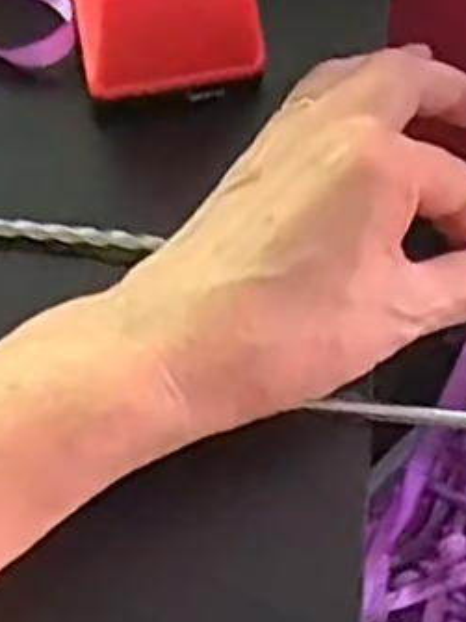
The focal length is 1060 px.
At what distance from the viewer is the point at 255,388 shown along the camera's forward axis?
0.897 ft

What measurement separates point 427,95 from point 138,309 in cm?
12.2

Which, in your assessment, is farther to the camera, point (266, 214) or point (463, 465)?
point (463, 465)

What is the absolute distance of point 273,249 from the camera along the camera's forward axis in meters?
0.28

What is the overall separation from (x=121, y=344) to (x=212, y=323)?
2.4 cm

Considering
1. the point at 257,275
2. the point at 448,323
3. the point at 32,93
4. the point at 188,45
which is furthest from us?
the point at 32,93

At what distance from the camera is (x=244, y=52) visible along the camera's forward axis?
35.4cm

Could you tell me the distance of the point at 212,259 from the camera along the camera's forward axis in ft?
0.91

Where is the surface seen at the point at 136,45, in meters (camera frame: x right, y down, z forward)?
(-0.031, -0.085, 0.339)

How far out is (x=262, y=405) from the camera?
277 mm

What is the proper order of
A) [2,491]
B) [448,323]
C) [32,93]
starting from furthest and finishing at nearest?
[32,93] > [448,323] > [2,491]

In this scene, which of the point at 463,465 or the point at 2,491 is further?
the point at 463,465

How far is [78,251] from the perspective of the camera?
13.22 inches

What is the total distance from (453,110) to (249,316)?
12.6cm

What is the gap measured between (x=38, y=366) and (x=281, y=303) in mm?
63

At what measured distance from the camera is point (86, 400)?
0.26 metres

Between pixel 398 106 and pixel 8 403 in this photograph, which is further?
pixel 398 106

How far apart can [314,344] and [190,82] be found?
124 mm

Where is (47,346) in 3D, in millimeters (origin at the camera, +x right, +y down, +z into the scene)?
(-47, 9, 264)

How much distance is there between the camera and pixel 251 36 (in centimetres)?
35.1

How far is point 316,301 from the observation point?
0.898 ft

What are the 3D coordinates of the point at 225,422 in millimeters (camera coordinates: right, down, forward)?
(-2, 29, 274)

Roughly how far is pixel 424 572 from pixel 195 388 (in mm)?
424
